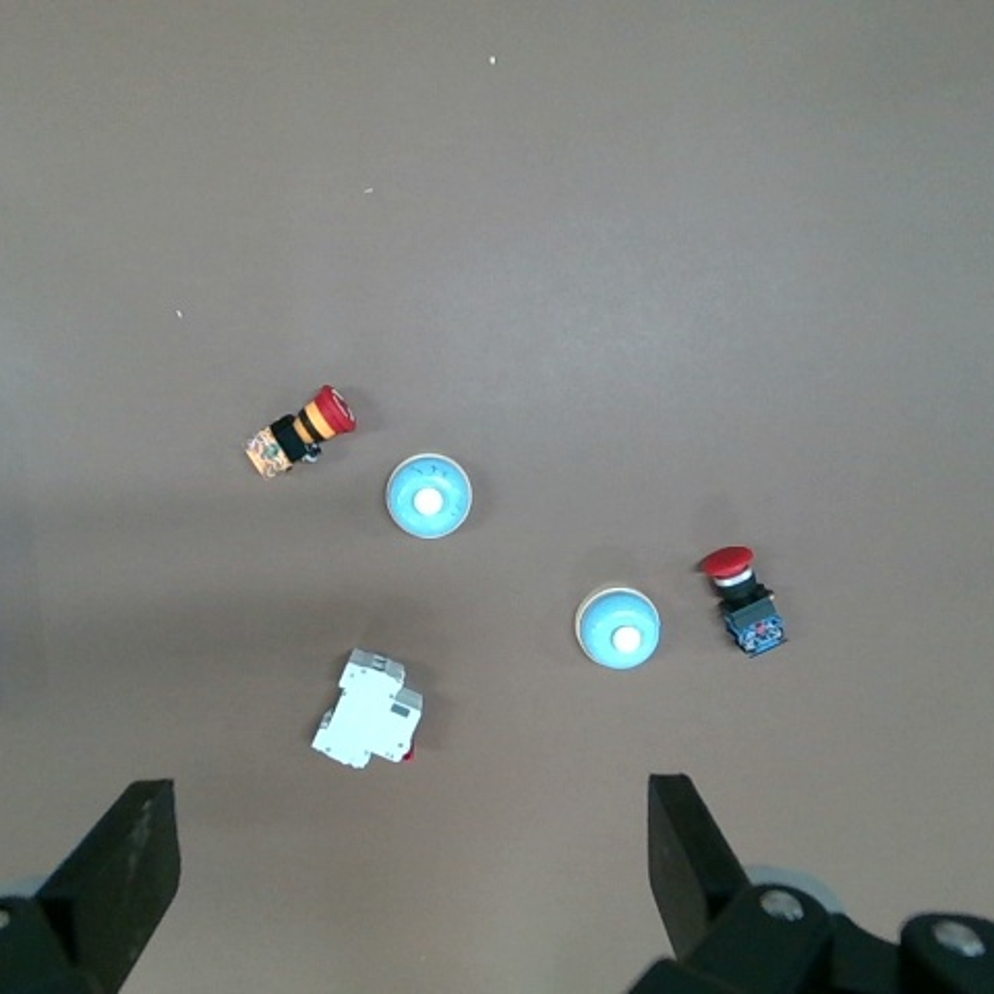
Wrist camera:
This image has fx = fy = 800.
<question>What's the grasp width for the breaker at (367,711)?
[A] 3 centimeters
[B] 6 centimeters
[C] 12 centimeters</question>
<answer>B</answer>
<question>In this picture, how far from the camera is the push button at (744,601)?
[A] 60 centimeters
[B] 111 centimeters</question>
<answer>A</answer>
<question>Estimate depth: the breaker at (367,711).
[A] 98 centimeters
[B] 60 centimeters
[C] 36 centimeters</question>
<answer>B</answer>
